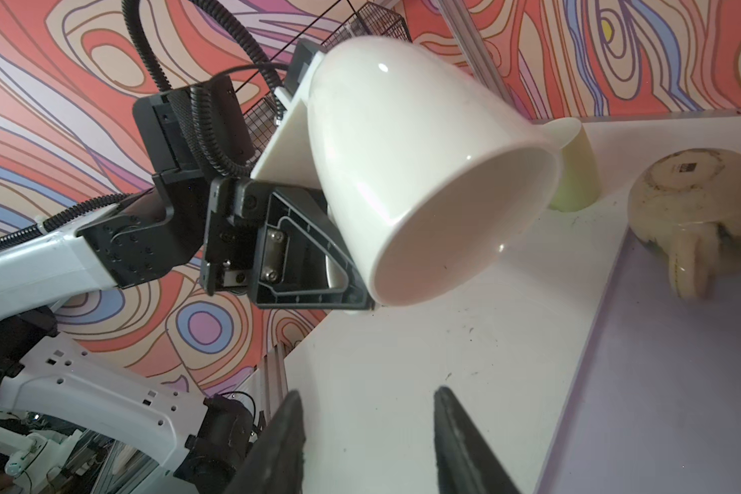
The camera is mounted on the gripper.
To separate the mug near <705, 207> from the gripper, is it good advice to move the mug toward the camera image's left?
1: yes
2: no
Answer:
2
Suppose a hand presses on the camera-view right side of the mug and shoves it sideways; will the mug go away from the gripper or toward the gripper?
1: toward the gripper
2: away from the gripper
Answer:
1
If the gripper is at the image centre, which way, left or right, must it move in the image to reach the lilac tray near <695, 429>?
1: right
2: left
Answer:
1
